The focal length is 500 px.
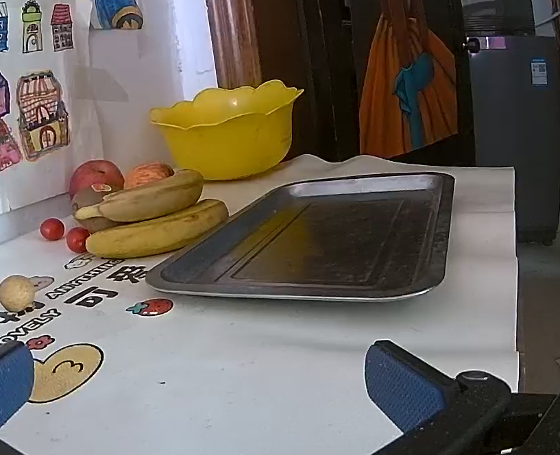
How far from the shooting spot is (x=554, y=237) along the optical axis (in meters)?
2.019

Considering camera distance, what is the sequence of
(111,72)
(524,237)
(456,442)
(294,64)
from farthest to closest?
(524,237)
(294,64)
(111,72)
(456,442)

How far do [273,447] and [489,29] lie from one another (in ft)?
7.808

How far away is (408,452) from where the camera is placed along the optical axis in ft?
0.218

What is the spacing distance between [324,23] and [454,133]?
71.8 cm

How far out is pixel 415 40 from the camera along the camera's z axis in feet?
4.183

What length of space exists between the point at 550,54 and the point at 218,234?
1.911 metres

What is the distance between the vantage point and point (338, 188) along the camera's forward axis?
0.579 metres

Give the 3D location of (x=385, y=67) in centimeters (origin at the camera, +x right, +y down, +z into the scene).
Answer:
(26.1, -37.8, 116.8)

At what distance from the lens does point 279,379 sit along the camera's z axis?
0.807ft

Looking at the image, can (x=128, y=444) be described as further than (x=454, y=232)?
No

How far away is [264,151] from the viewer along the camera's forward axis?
0.676 m

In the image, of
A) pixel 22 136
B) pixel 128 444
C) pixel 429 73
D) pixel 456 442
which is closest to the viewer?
pixel 456 442

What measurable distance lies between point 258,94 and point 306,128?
0.242m

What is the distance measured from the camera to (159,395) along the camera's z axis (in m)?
0.239

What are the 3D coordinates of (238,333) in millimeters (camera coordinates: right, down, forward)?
(-23, 62, 296)

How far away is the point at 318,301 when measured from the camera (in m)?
0.325

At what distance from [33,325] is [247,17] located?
614 mm

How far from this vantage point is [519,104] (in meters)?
1.839

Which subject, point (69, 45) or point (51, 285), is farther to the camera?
point (69, 45)

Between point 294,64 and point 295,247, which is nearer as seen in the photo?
point 295,247

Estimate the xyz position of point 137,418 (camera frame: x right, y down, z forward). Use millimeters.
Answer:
(-64, 90, 220)

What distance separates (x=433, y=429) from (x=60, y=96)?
62.4 centimetres
